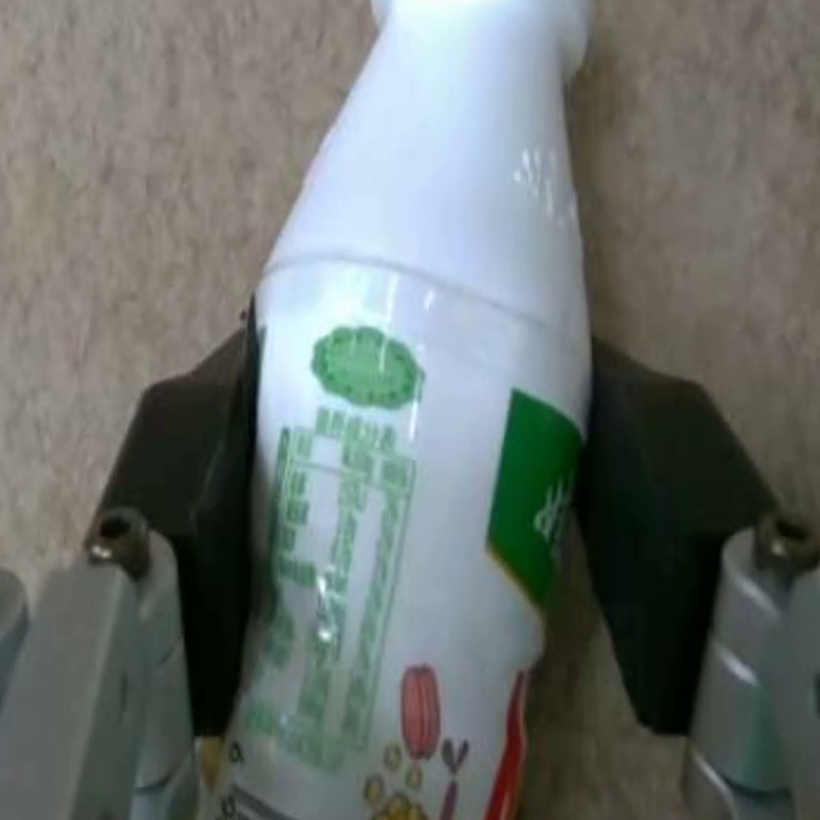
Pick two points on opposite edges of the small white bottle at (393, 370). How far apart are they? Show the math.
Physical size ≈ 4.7 cm
Opposite edges: (249, 354), (590, 394)
Apparent size = sqrt((590 - 249)^2 + (394 - 354)^2) = 343 px
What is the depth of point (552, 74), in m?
0.11
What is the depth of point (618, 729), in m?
0.12
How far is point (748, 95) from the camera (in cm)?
12.7
